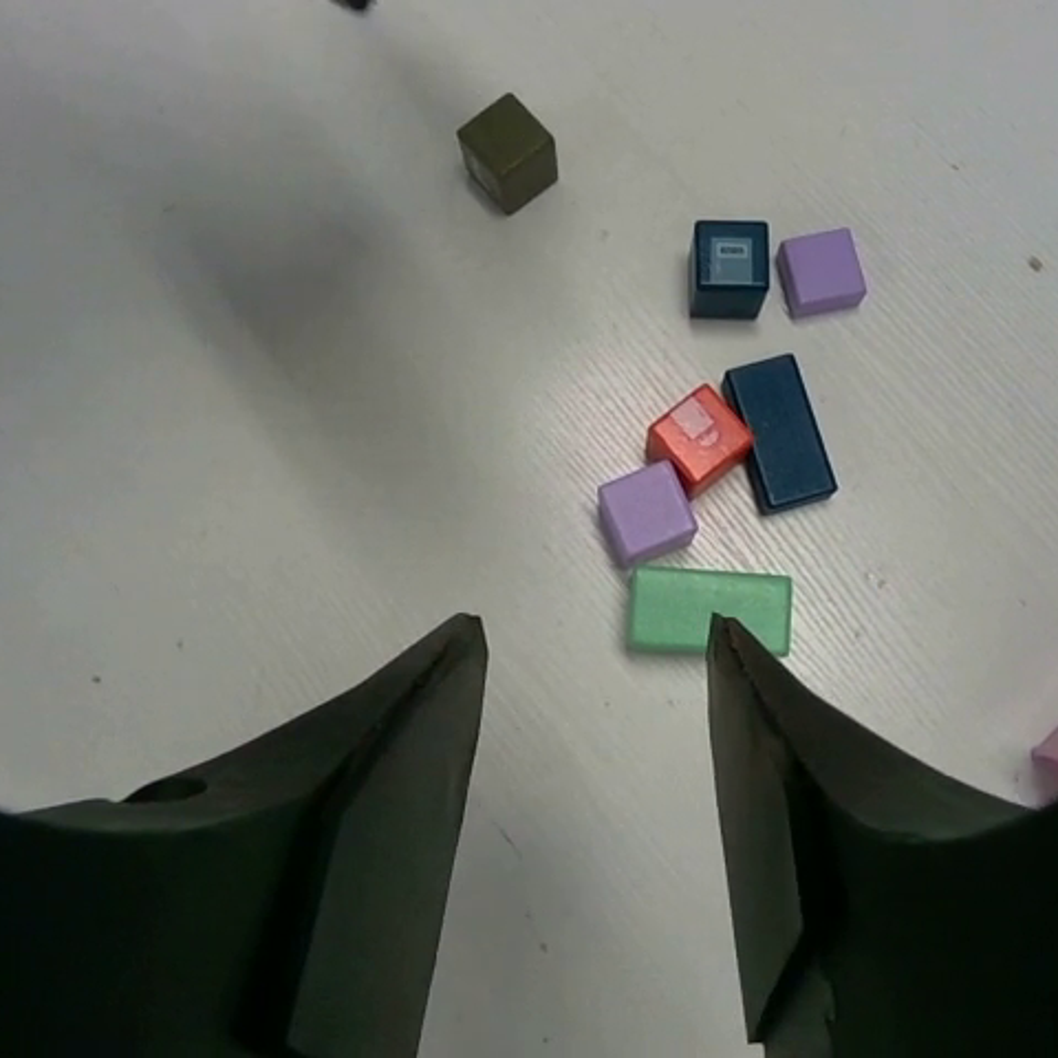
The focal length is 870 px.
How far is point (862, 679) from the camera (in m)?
0.341
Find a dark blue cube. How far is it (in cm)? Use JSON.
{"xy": [730, 274], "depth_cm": 33.8}
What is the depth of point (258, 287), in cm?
36.5
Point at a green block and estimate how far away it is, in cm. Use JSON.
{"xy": [671, 600], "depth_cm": 31.7}
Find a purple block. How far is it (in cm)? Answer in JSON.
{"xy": [646, 516], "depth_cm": 32.1}
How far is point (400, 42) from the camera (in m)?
0.386
